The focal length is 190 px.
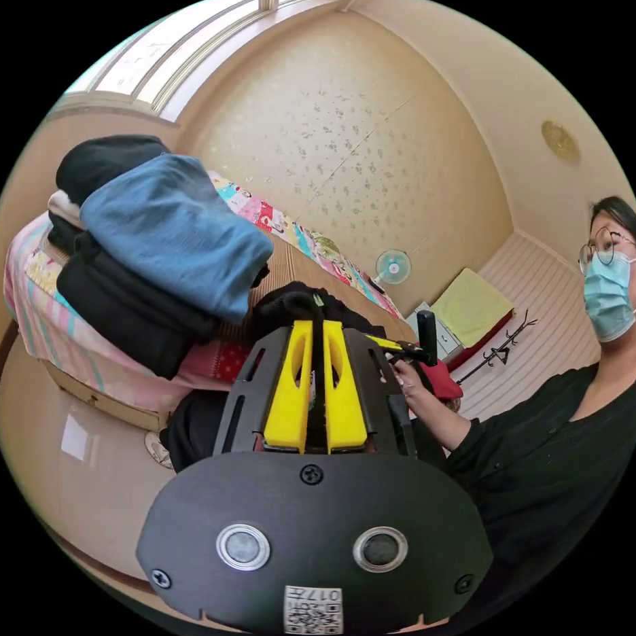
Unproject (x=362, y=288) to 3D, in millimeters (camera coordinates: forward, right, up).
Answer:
(1868, 442, 297)

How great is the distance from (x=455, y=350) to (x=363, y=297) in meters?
1.915

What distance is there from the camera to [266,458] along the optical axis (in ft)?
0.161

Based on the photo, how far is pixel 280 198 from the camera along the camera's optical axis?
6.086 ft

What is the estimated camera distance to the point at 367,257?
2440 mm

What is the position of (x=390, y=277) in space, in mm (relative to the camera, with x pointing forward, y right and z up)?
(2230, 887, 502)

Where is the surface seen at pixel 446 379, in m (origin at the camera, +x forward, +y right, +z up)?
(1.089, 0.880, -0.413)

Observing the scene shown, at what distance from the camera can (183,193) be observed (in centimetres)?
26.9

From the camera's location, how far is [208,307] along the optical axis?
225 millimetres

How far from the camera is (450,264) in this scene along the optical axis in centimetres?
264.2

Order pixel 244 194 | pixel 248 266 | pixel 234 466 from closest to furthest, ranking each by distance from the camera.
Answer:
pixel 234 466 < pixel 248 266 < pixel 244 194

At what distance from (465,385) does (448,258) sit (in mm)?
2055

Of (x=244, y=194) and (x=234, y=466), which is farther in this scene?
(x=244, y=194)

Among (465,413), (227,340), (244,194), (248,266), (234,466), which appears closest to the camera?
(234,466)

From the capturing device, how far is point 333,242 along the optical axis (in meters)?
2.034

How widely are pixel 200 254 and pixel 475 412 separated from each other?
3.561 m

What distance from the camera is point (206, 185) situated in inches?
14.01

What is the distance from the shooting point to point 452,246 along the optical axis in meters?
2.441

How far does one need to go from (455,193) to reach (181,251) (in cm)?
316.0

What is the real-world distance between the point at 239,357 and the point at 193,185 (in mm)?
408

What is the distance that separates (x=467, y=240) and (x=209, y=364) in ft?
11.779

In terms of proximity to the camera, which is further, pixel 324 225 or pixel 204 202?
pixel 324 225

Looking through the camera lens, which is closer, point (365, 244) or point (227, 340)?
point (227, 340)
